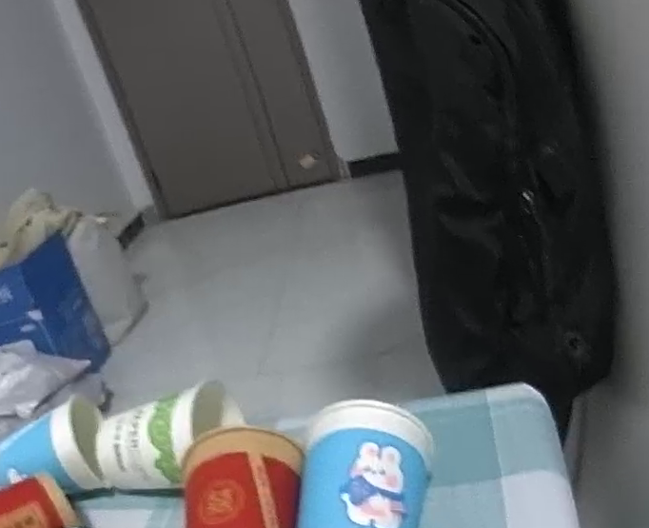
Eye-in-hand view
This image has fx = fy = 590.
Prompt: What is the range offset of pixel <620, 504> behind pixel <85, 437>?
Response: 11.9 centimetres

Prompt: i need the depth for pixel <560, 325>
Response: 41.0 centimetres

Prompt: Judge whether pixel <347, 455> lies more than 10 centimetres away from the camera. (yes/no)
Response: yes

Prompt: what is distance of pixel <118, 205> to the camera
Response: 229.2 centimetres

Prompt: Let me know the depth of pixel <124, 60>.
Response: 221.9 centimetres

